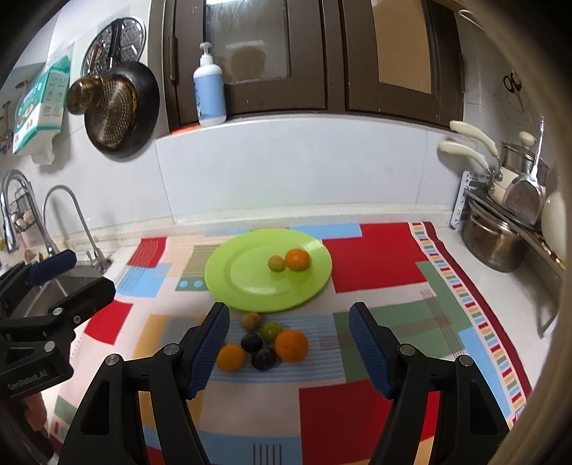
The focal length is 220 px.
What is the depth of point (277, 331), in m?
0.256
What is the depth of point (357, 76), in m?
0.356
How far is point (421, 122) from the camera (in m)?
0.409
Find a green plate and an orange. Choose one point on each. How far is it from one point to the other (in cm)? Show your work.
Green plate: pixel (239, 278), depth ≈ 36.4 cm
Orange: pixel (290, 344), depth ≈ 22.8 cm
Gap across the image ≈ 10.2 cm
Depth gap = 36.4 - 22.8 = 13.6 cm
Straight-line distance = sqrt(gap across the image^2 + depth gap^2) = sqrt(10.2^2 + 13.6^2) = 17.0 cm
